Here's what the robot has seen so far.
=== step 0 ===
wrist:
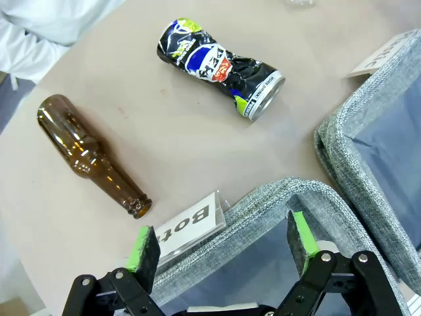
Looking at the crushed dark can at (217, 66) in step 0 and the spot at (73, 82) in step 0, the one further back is the spot at (73, 82) in step 0.
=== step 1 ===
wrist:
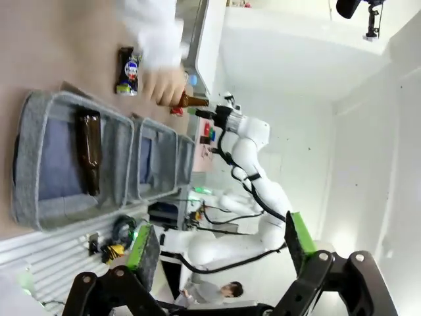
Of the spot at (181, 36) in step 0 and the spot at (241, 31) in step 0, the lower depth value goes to the spot at (181, 36) in step 0.
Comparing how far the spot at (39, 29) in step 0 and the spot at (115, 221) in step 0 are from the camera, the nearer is the spot at (115, 221) in step 0.
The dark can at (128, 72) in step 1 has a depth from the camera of 552 mm.
